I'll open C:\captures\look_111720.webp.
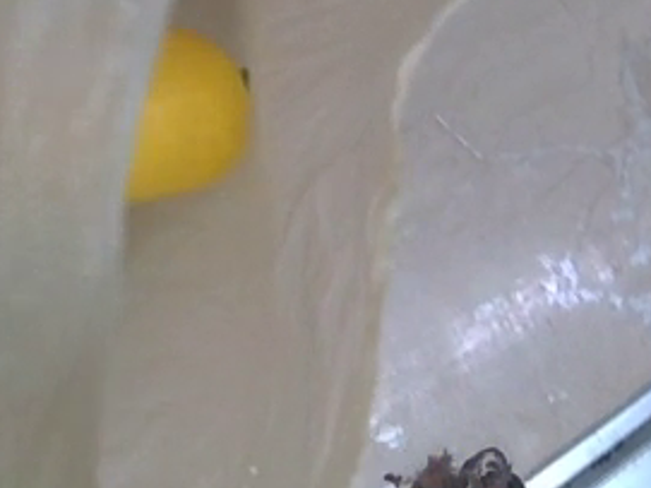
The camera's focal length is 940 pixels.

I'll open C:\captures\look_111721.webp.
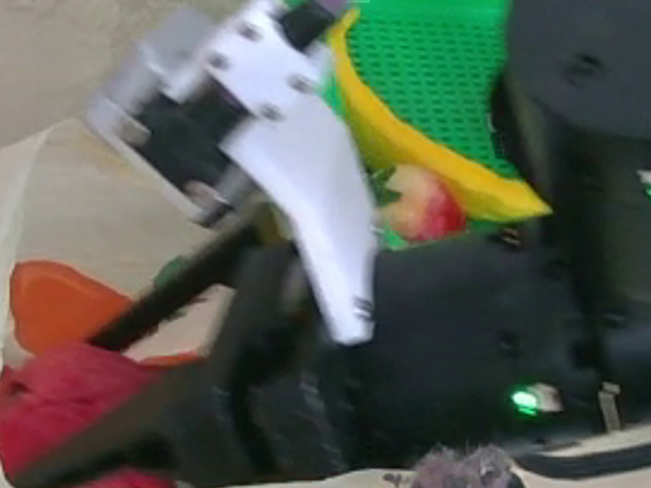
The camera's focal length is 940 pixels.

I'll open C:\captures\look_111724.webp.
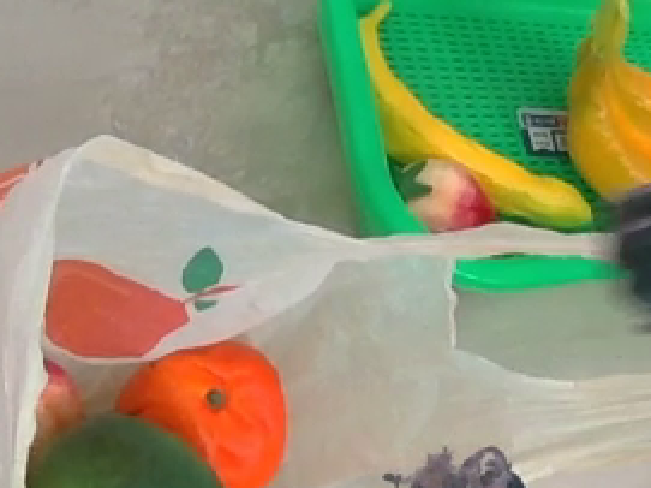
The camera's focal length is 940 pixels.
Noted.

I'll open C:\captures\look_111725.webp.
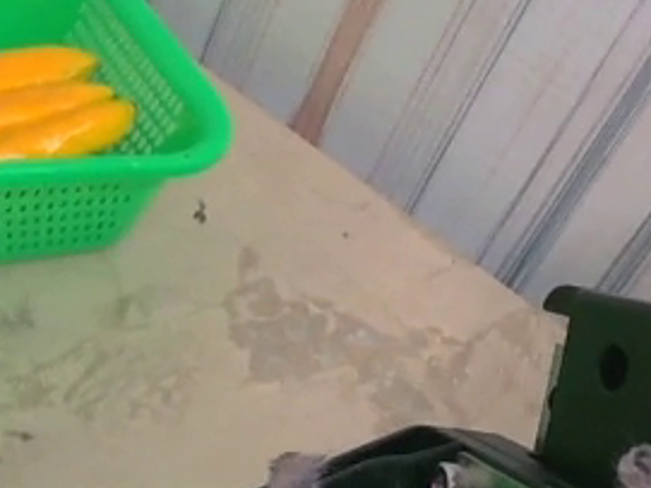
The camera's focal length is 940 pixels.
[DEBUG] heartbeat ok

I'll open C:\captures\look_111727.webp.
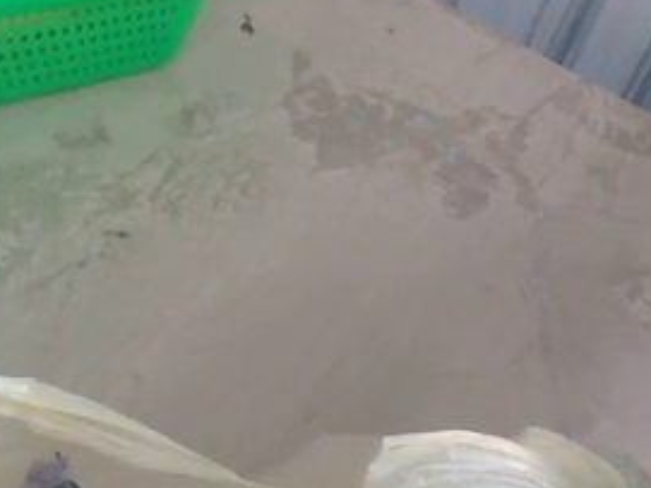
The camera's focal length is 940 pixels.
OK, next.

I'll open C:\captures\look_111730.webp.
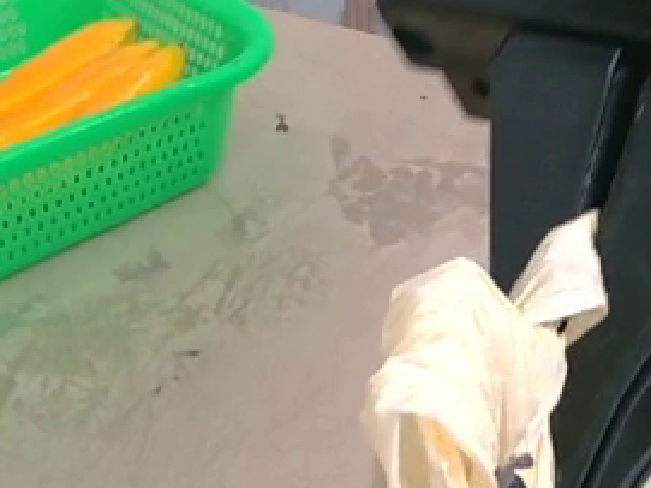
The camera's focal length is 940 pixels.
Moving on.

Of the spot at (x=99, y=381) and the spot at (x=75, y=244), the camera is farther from the spot at (x=75, y=244).
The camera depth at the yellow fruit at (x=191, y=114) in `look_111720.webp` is 10 in.
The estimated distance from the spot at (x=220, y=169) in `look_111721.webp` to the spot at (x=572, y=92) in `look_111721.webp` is 3 in.
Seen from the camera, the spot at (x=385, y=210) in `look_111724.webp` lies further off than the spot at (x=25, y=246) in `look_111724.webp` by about 7 in.
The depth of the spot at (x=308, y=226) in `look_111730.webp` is 23 in.
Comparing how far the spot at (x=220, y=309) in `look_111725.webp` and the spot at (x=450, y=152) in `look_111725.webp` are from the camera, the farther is the spot at (x=450, y=152) in `look_111725.webp`.
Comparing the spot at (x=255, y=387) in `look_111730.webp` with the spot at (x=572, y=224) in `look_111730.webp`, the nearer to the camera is the spot at (x=572, y=224) in `look_111730.webp`.
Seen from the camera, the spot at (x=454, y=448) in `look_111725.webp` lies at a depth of 6 in.
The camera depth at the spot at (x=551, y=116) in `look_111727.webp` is 26 in.
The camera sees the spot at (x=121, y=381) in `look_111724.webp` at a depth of 15 in.
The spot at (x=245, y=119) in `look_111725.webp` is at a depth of 30 in.
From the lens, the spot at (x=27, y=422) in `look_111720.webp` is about 11 in away.
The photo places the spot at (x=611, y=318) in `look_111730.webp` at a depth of 4 in.
